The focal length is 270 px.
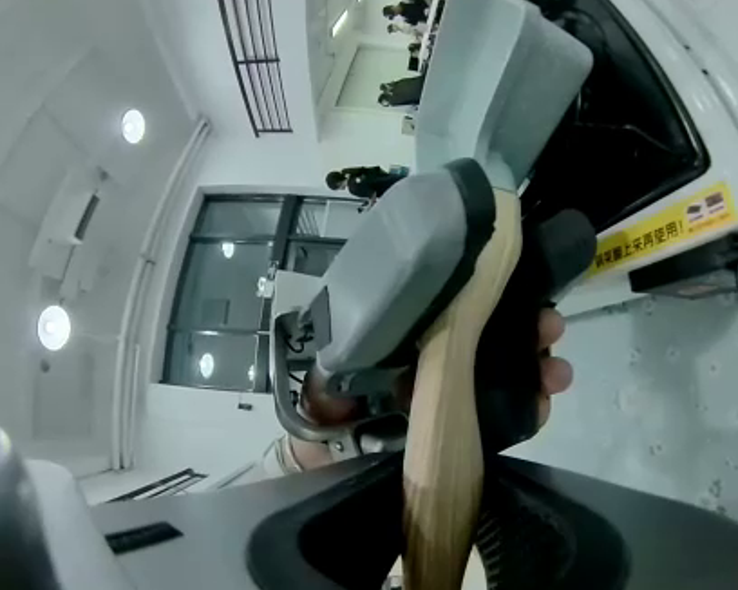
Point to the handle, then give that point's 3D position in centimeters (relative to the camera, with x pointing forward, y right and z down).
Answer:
(453, 404), at (7.7, 2.4, 3.3)

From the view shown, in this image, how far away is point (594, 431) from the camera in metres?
0.16

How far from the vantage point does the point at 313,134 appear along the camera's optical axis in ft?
12.93

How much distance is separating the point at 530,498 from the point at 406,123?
4.34 metres

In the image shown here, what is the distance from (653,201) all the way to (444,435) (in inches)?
4.48

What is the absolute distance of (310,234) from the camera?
13.254 feet

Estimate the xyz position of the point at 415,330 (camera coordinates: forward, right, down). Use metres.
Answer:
(0.077, 0.013, 0.010)

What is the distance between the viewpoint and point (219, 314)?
3680mm

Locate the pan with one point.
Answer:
[503, 60]

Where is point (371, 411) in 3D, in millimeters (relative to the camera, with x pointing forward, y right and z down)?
(139, -1, 61)

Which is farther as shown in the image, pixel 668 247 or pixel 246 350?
pixel 246 350

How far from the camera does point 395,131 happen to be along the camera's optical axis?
3.83 metres

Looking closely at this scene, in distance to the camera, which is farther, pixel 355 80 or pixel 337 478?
pixel 355 80

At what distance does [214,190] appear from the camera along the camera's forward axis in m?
4.00

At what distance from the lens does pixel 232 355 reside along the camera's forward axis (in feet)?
11.47

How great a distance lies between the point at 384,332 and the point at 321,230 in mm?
4134

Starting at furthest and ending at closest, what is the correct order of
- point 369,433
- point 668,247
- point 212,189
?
point 212,189 → point 369,433 → point 668,247

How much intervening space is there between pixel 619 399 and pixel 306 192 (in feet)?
14.04

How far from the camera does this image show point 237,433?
3.04 metres
